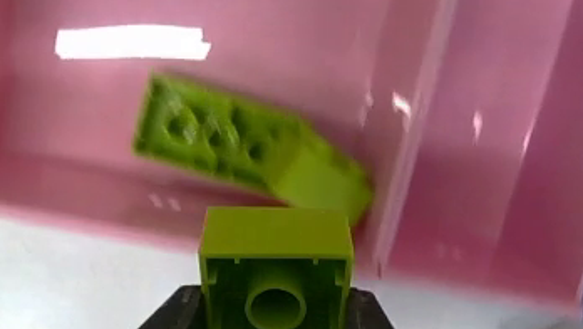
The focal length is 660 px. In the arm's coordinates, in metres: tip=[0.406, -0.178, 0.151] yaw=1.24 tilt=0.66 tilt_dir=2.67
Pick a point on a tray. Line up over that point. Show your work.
Tray: pixel (464, 49)
Where the gripper would land: (261, 306)
Error right in the picture ≈ 0.091 m
Error up in the picture ≈ 0.062 m
Picture right, in the arm's axes = (cos(yaw), sin(yaw)) = (cos(1.24), sin(1.24)) = (0.325, 0.946)
Picture up, in the arm's axes = (-sin(yaw), cos(yaw)) = (-0.946, 0.325)
Move = error right × picture right + error up × picture up = 0.091 × (0.325, 0.946) + 0.062 × (-0.946, 0.325) = (-0.029, 0.106) m
Target = tip + move = (0.406, -0.178) + (-0.029, 0.106) = (0.377, -0.072) m
Distance to move = √((-0.029)² + 0.106²) = 0.110 m
Lined up before the move (within 0.02 m)? 0.110 ≥ 0.02, so no
